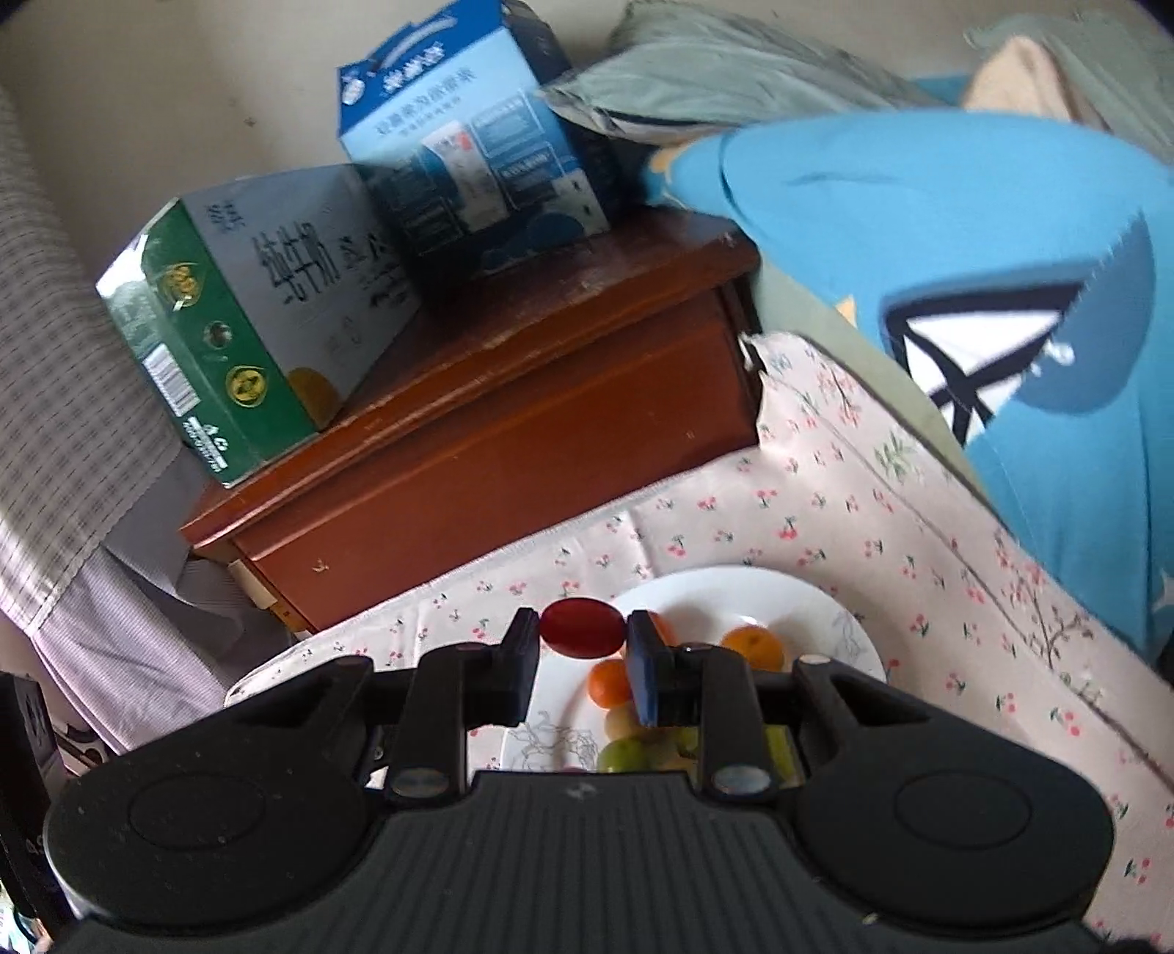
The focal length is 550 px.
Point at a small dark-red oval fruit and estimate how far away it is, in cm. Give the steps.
Location: (579, 627)
Edge pixels: (583, 597), (583, 659)
Size in pixels = 659 - 597 = 62 px
Real size ~ 1.6 cm
Distance from the camera = focal length * real size / size in pixels = 550 * 1.6 / 62 = 14.2 cm
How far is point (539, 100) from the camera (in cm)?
40.1
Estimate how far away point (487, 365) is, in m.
0.333
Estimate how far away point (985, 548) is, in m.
0.179
